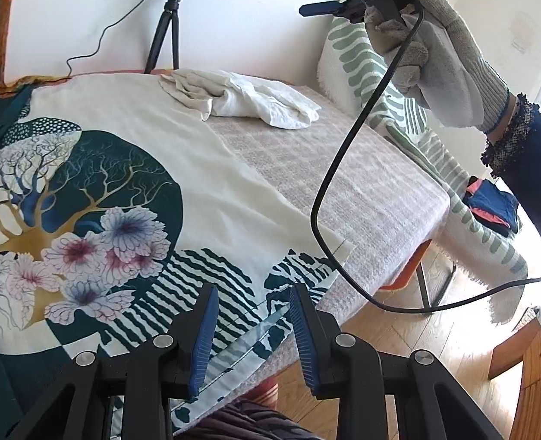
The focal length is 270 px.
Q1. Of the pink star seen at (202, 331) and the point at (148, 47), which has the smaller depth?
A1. can't see any pink star

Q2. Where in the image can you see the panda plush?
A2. panda plush not found

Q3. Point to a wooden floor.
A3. (401, 328)

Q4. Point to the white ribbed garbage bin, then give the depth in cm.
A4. not in this picture

